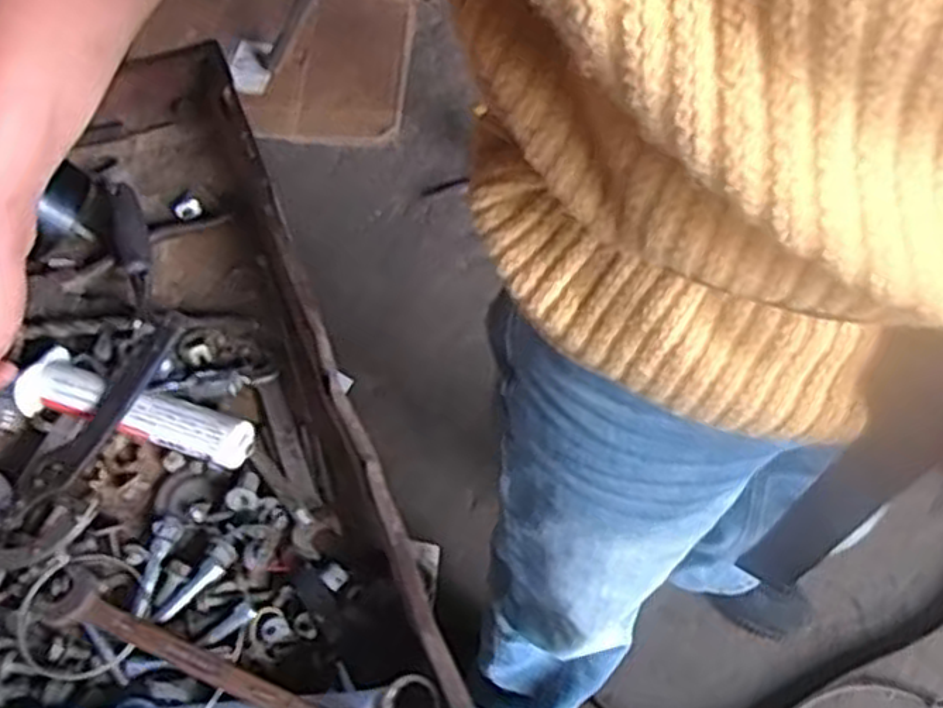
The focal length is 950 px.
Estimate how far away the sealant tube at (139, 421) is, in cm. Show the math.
Opposite edges: (15, 378), (255, 441)
True size ≈ 15.6 cm
Apparent size = √((255 − 15)² + (441 − 378)²) = 248 px
Depth = focal length × true size / apparent size = 950 × 15.6 / 248 = 59.8 cm
